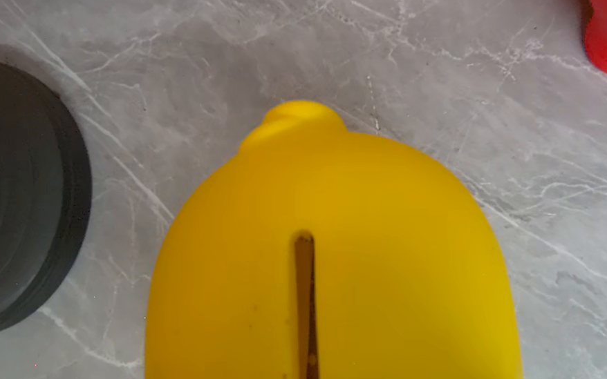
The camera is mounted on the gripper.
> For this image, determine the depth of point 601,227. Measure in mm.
172 mm
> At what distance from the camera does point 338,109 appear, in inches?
7.6 in
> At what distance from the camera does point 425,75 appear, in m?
0.189 m
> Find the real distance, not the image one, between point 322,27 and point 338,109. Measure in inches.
1.3 in
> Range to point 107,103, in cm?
21.0 cm
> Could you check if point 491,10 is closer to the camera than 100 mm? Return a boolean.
false
